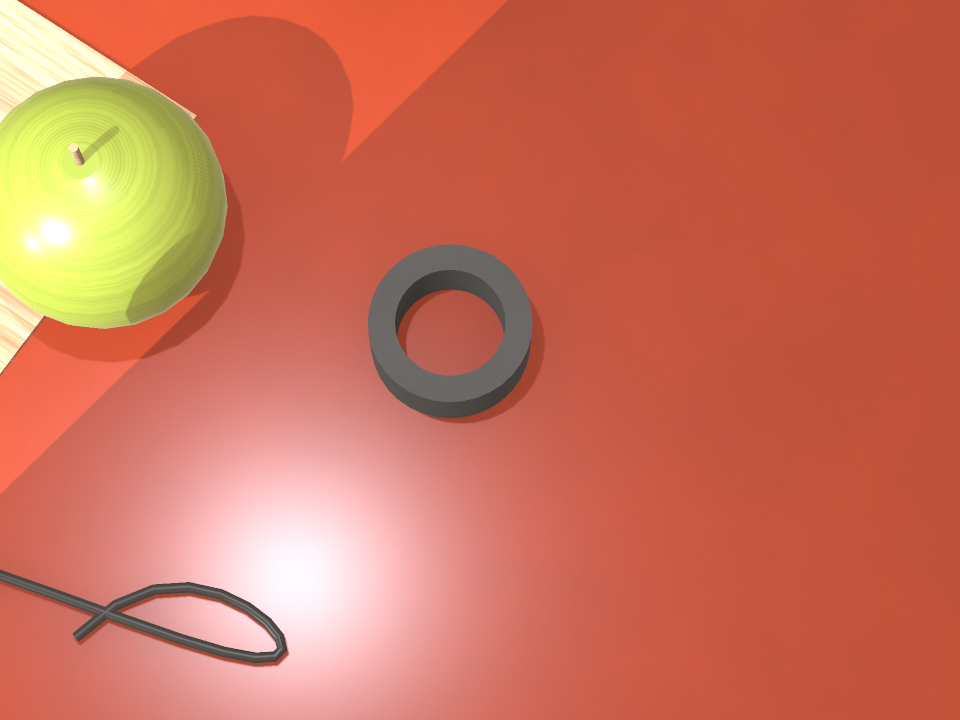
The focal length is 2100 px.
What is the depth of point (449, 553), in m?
0.61
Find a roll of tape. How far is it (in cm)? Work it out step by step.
Location: (436, 277)
Edge pixels: (450, 244), (450, 417)
Apparent size = 417 - 244 = 173 px
True size ≈ 5.1 cm
Depth = focal length * true size / apparent size = 2100 * 5.1 / 173 = 61.9 cm
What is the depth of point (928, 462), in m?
0.62
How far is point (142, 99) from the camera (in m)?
0.58
